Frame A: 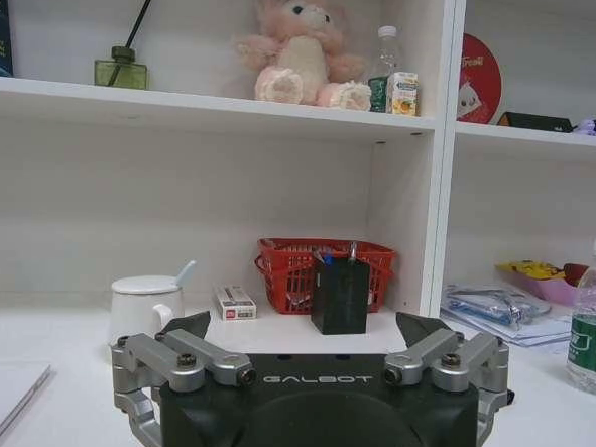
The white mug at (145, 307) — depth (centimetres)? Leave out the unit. 44
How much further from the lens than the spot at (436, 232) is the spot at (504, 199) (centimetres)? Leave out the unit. 31
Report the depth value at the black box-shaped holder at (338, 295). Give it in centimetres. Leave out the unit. 60
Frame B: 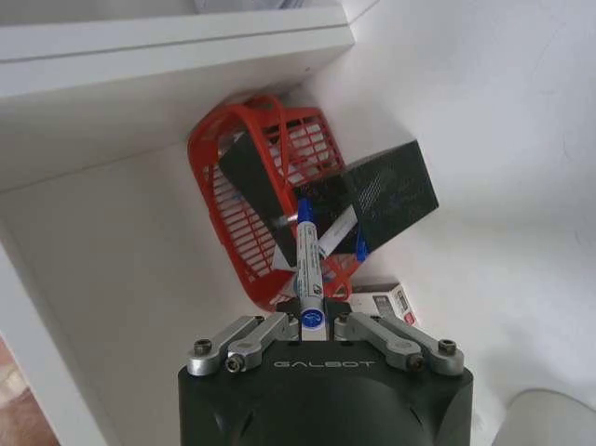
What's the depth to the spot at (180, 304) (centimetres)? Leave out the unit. 47
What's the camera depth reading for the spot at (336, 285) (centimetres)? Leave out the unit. 40
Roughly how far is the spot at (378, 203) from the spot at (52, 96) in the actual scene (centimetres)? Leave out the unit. 25
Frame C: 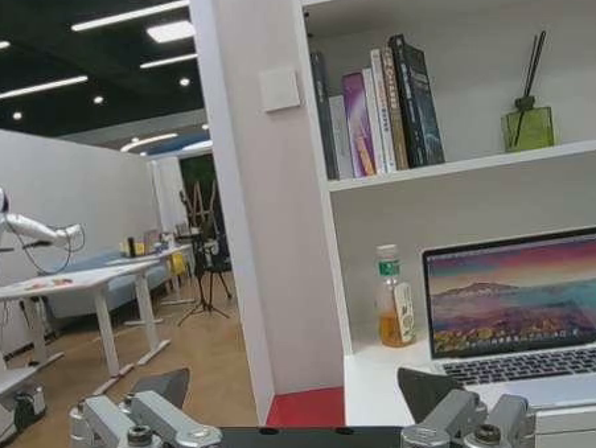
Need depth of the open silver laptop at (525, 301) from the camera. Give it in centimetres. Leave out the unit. 87
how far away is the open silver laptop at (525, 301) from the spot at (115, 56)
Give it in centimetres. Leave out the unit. 597
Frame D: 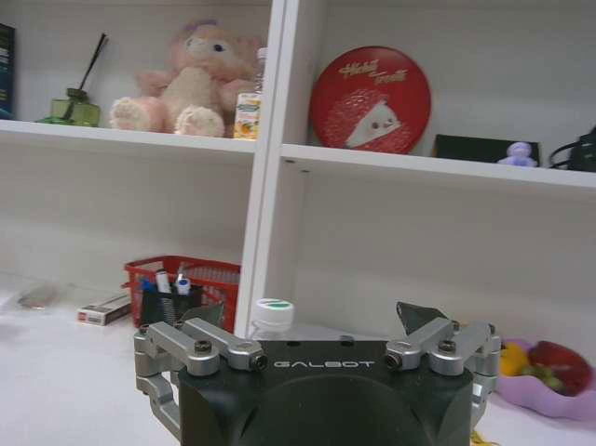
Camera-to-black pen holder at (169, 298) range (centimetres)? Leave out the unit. 54
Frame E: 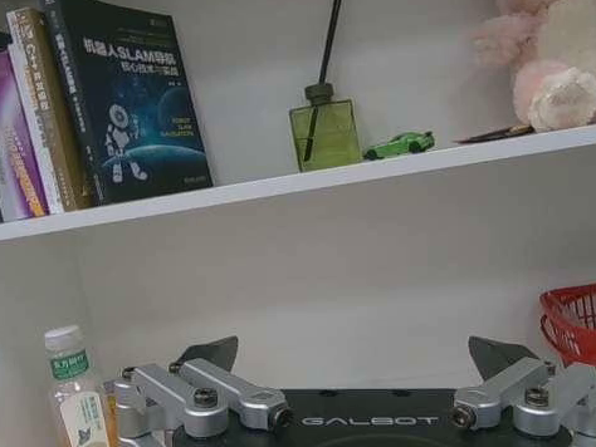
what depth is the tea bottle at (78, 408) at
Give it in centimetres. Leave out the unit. 61
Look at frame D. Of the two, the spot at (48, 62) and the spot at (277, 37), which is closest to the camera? spot at (277, 37)
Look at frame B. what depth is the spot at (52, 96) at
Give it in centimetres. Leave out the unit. 22
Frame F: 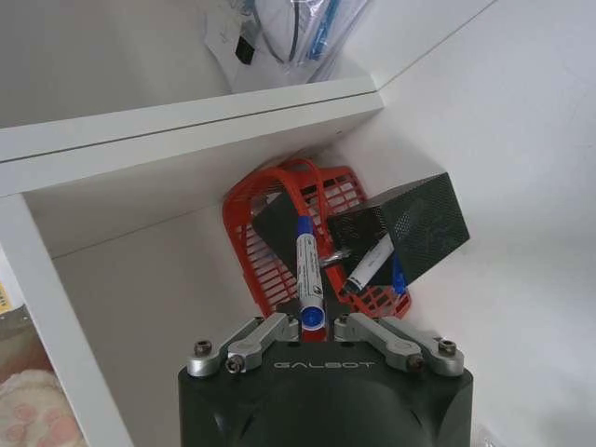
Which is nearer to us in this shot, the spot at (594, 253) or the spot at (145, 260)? spot at (594, 253)
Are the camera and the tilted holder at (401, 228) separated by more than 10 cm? yes
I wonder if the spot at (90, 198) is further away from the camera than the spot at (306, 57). no
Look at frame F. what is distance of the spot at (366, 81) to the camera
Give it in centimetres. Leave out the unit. 38
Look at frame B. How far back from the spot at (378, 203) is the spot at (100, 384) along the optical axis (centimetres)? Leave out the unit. 10
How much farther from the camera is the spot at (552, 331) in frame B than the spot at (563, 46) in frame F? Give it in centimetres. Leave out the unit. 6
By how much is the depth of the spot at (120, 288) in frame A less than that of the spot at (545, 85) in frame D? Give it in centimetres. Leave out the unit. 21
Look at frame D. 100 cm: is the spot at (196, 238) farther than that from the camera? no
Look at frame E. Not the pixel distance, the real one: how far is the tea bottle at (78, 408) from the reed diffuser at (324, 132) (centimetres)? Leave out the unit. 48
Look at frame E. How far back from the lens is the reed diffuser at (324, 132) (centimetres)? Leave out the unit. 70
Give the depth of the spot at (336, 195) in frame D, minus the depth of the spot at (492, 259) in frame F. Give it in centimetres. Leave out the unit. 40
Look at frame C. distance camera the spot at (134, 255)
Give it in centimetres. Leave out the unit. 544
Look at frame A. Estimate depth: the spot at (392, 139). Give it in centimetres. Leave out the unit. 78
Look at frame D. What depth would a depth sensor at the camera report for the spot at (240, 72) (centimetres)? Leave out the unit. 71
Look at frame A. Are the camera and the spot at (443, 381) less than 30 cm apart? yes
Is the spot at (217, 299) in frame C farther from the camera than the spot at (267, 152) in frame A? yes
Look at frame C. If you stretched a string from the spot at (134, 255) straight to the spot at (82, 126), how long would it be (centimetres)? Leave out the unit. 248
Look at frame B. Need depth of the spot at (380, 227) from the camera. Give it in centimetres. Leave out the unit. 31
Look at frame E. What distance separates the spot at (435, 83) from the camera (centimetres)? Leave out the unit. 70
